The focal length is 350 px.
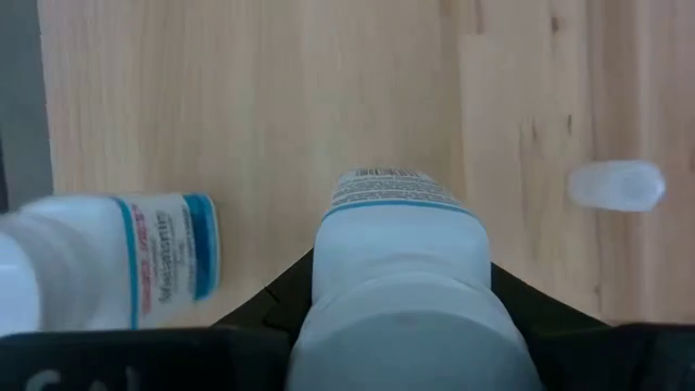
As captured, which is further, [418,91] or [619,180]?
[418,91]

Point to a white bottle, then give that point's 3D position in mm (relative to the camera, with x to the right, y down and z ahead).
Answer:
(401, 285), at (9, 15, 62)

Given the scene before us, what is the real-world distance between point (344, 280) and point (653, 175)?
0.235 m

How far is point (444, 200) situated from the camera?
3.31 inches

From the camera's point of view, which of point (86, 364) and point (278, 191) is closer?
point (86, 364)

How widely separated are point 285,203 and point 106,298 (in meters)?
0.077

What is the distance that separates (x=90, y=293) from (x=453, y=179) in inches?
9.96

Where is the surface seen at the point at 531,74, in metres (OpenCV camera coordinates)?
(0.143, -0.099, 0.277)

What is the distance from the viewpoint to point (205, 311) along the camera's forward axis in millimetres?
170

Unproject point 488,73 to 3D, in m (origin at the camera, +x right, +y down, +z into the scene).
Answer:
(0.111, -0.102, 0.282)

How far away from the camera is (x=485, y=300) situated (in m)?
0.063

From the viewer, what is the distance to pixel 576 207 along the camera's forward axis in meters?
0.275

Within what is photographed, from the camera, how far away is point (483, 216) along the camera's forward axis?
287 millimetres

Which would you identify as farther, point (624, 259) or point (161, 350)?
point (624, 259)

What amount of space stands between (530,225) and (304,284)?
256 millimetres

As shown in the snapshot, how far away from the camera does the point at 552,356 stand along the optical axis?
0.173 feet

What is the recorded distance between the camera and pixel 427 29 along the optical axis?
28.9 centimetres

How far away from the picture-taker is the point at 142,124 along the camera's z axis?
170 millimetres
